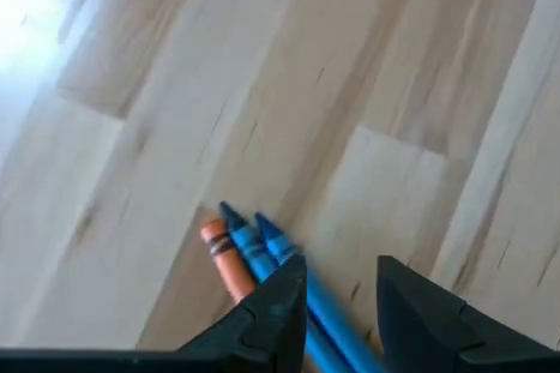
Query: Scanning the image like a line of English text, which would you come to first, the orange-red crayon at (233, 271) or the blue crayon at (350, 344)?
Result: The orange-red crayon.
Query: Sorting the blue crayon at (350, 344) and the orange-red crayon at (233, 271) by pixel row counted from the top, largest first, which ends up first in the list: the orange-red crayon at (233, 271) or the blue crayon at (350, 344)?
Result: The blue crayon.
Query: If the image were flipped horizontally, which would be further left, the blue crayon at (350, 344) or the orange-red crayon at (233, 271)?
Result: The blue crayon.
